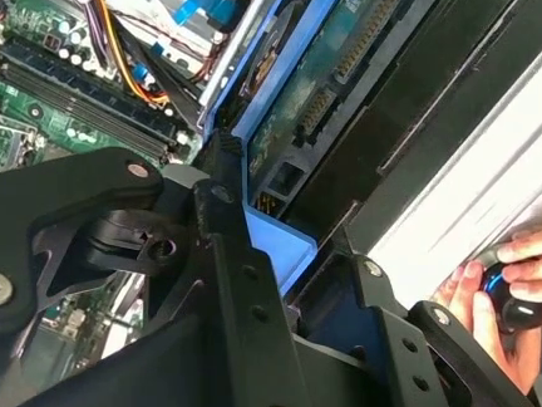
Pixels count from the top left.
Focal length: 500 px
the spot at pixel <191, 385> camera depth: 7.0 cm
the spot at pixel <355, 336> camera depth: 10.4 cm
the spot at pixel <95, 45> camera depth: 29.9 cm
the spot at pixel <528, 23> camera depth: 19.6 cm
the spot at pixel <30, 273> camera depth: 6.8 cm
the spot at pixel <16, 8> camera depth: 33.0 cm
